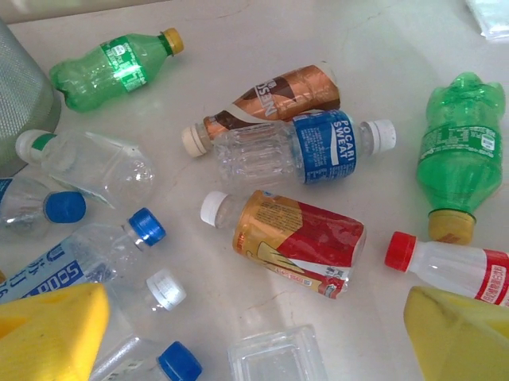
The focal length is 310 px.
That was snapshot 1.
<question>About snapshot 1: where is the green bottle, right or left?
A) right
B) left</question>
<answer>B)</answer>
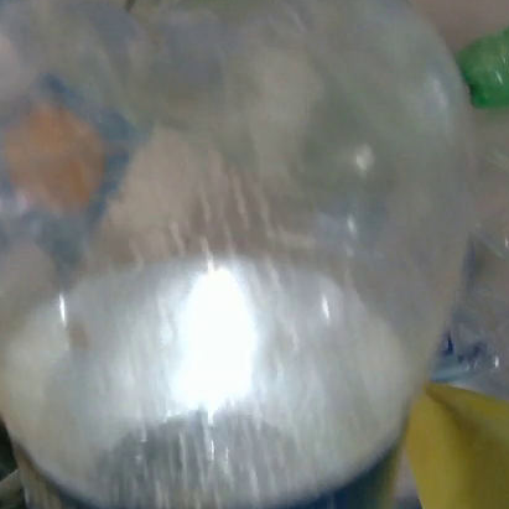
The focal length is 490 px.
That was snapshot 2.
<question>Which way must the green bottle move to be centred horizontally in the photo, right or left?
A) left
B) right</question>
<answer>A)</answer>
